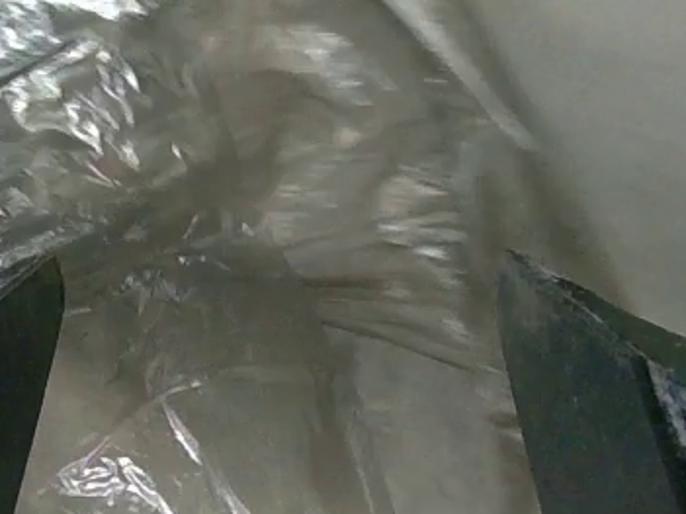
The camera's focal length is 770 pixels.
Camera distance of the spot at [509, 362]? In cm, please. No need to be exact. 15
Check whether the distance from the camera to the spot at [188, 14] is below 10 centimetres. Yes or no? No
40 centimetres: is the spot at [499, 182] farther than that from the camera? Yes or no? No
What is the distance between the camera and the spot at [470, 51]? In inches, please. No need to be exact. 7
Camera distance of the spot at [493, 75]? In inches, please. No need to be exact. 7
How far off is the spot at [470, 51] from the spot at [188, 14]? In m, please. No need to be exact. 0.06
